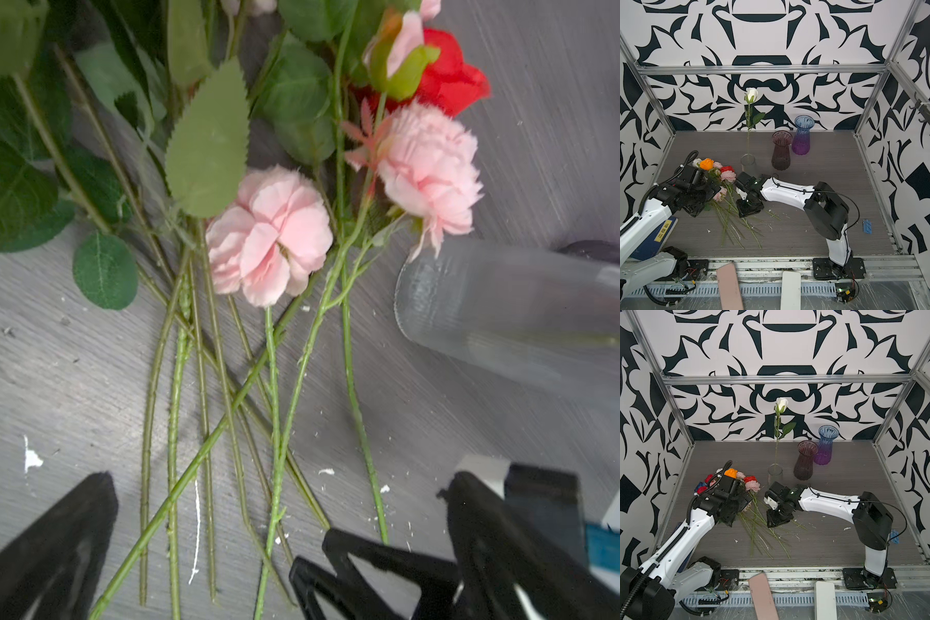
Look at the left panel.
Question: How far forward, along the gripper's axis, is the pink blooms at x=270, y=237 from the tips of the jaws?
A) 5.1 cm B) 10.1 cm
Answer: B

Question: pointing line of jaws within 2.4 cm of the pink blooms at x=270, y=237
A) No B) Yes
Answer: A

